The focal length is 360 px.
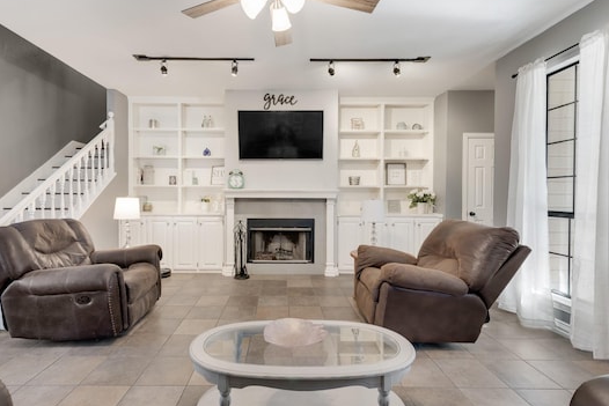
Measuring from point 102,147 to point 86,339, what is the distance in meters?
3.26

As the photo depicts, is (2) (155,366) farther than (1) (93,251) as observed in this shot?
No

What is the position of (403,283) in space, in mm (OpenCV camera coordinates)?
(748, 611, 2804)

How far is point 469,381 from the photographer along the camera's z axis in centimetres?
244

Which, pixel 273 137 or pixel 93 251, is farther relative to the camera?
pixel 273 137

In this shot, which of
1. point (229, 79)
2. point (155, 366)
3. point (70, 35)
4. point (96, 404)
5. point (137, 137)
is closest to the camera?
point (96, 404)

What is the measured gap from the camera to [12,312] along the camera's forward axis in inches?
110

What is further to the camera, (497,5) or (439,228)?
(439,228)

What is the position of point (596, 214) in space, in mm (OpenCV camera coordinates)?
(2087, 79, 2670)

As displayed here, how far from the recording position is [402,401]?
213 centimetres

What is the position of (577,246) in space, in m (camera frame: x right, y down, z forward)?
(2.10, 0.34, 2.89)

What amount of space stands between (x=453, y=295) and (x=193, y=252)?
388 centimetres

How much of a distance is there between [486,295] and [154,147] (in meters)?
5.06

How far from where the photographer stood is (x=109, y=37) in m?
3.39

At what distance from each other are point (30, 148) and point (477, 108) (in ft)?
21.2

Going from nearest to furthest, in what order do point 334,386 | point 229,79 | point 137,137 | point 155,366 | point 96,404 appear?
point 334,386 → point 96,404 → point 155,366 → point 229,79 → point 137,137

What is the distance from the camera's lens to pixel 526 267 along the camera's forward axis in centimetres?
349

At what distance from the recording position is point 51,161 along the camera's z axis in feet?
17.7

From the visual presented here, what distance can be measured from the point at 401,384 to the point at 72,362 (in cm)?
230

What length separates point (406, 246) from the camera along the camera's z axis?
217 inches

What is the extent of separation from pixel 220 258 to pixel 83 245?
221 centimetres

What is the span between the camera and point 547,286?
133 inches

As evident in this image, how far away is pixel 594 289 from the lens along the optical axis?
8.84ft
